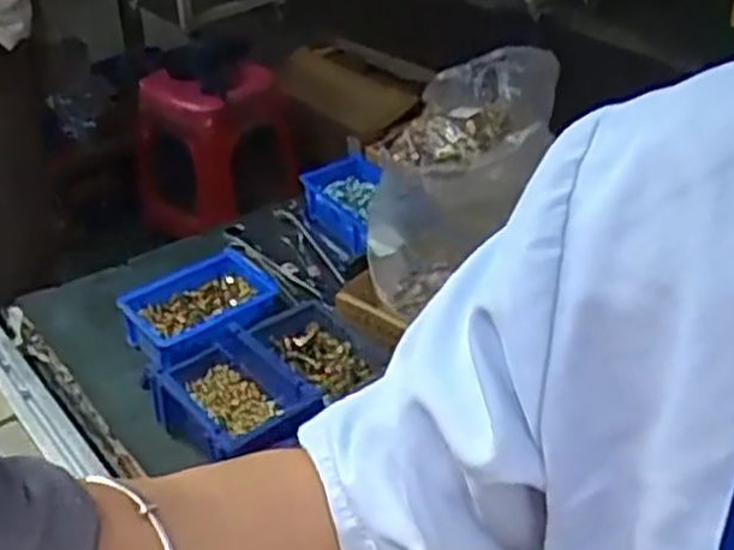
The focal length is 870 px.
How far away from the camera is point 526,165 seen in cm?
100.3

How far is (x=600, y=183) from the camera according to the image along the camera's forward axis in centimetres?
26.6

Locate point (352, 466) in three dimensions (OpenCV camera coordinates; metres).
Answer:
(-0.006, 0.077, 0.348)

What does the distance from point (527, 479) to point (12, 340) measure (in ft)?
2.56

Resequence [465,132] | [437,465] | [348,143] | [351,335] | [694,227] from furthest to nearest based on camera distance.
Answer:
[348,143]
[465,132]
[351,335]
[437,465]
[694,227]

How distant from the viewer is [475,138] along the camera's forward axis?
111.6cm

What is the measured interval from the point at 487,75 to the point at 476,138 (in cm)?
16.1

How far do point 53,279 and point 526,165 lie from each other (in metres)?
1.68

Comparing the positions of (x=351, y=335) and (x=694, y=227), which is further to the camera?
(x=351, y=335)

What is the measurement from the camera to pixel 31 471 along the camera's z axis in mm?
253

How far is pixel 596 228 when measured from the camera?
26.3 cm

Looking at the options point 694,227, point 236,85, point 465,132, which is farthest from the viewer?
point 236,85

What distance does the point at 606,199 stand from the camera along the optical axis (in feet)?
0.86

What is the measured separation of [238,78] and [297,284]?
1.30m

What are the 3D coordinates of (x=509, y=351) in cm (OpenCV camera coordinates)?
(4.5, 2.4, 27.7)

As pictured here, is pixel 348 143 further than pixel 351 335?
Yes

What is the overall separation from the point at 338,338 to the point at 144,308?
8.12 inches

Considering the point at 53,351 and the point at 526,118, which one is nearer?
the point at 53,351

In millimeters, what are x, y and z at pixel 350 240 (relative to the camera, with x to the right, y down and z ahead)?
(-20, -41, 1050)

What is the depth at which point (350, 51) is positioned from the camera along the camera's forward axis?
280.5 cm

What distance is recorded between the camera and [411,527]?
0.34 meters

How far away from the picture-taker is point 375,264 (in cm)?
94.6
